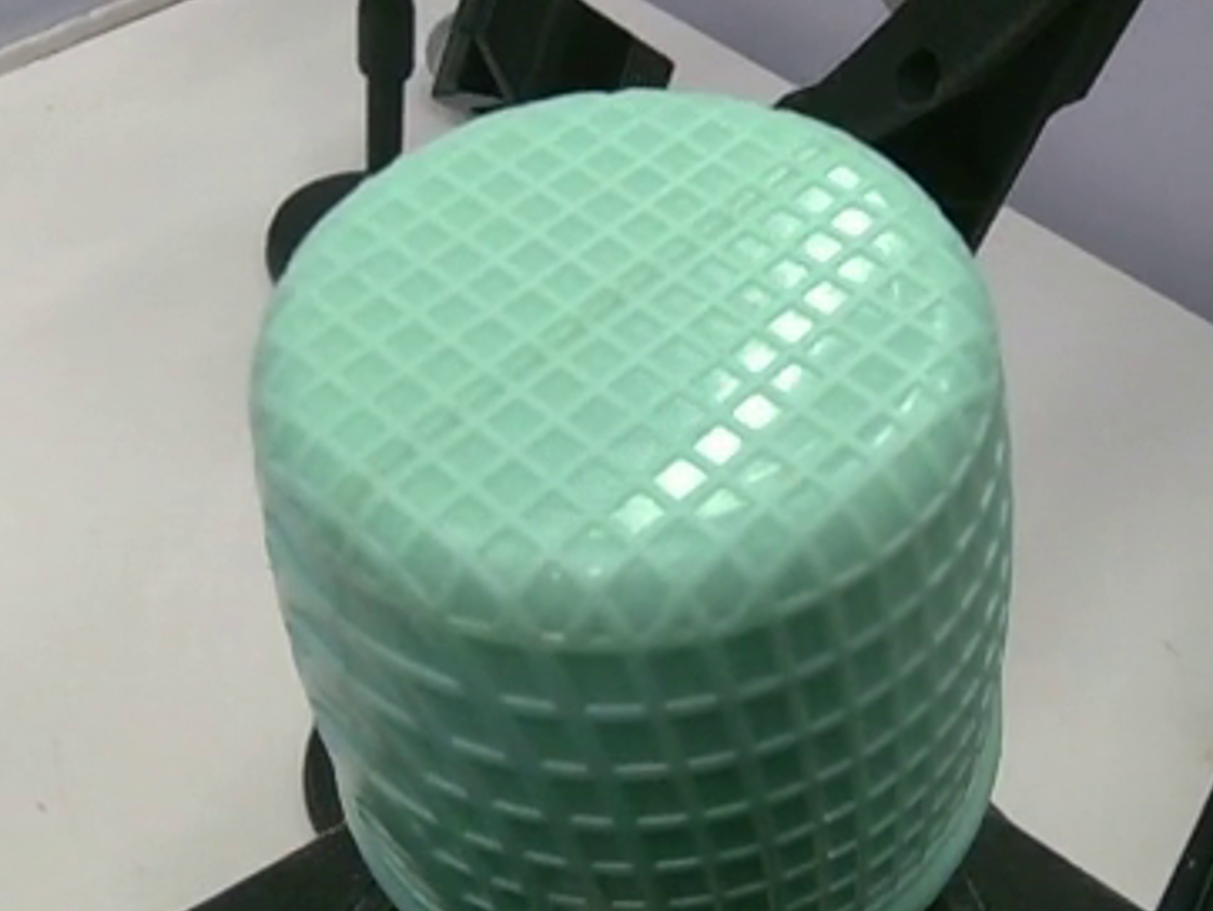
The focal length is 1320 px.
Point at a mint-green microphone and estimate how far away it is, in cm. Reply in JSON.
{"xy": [631, 410], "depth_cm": 5.9}
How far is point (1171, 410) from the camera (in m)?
0.73
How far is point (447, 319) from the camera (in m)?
0.06
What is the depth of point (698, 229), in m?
0.07
